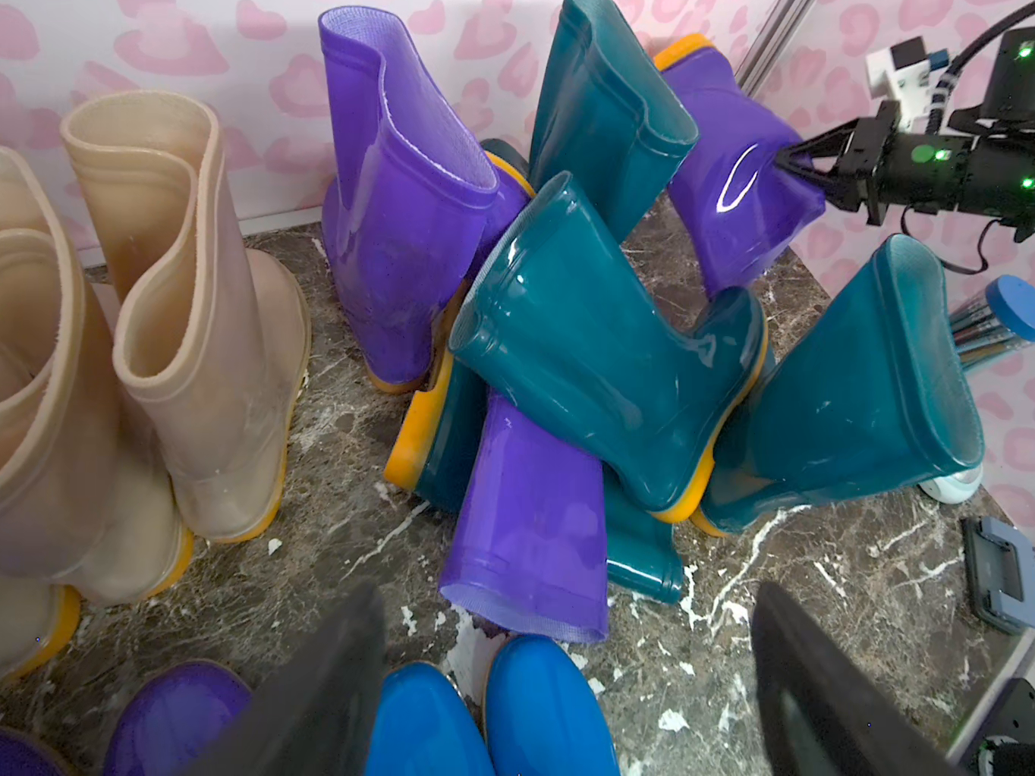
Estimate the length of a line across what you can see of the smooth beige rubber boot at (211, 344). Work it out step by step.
True size ≈ 28.0 cm
Edges: (155, 91), (254, 536)
Size in the image = √((254 - 155)² + (536 - 91)²) = 456 px
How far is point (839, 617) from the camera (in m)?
0.496
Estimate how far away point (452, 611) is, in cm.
40.4
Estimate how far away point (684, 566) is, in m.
0.478
